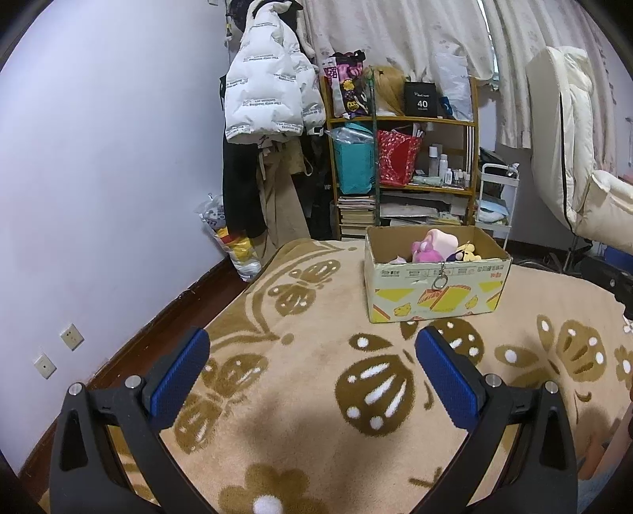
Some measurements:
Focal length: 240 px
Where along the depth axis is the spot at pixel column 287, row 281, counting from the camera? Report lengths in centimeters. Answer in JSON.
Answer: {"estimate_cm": 53.2}
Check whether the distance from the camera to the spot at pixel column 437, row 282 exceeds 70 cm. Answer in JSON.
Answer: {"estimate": false}
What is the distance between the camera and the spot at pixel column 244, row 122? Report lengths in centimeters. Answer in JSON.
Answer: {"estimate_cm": 72.5}
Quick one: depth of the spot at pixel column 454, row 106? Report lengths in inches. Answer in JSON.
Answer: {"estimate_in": 30.6}
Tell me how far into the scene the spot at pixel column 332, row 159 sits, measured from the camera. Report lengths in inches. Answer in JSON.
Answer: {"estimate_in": 42.8}
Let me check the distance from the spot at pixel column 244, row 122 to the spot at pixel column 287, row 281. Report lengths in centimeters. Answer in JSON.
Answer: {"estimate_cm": 58.0}
